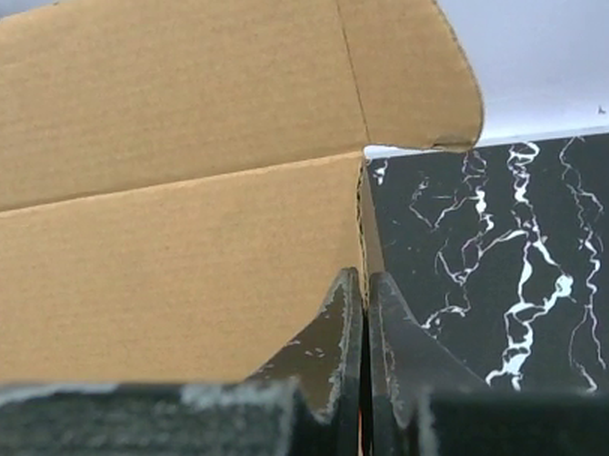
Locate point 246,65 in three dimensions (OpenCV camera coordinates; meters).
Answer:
(-0.015, -0.044, 0.161)

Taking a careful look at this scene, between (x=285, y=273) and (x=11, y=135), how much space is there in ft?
0.319

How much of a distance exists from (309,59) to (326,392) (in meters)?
0.102

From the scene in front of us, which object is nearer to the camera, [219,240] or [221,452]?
[221,452]

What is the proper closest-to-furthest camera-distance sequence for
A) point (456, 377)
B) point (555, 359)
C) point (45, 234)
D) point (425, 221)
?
point (456, 377), point (45, 234), point (555, 359), point (425, 221)

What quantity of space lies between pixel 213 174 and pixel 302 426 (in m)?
0.143

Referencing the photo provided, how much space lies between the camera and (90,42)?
0.568ft

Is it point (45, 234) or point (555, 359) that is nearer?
point (45, 234)

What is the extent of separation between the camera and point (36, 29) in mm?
177

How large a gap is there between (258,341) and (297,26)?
0.316 feet

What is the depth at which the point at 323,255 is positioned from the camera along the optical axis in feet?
0.571

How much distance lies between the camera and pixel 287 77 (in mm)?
159

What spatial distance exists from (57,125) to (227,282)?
71 mm

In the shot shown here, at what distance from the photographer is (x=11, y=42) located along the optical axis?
18.1 centimetres

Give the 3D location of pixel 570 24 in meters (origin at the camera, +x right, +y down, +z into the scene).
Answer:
(0.225, -0.172, 0.470)

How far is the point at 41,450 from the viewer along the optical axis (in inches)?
1.33

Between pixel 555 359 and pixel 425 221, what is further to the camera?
pixel 425 221

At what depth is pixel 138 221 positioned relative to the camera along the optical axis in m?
0.191

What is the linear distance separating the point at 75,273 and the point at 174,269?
0.123 ft

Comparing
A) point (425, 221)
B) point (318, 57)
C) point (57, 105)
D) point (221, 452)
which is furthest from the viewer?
point (425, 221)

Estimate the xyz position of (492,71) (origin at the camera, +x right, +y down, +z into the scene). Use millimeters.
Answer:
(171, -143, 516)

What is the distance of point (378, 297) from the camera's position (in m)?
0.122

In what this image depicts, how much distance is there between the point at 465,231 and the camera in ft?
1.488
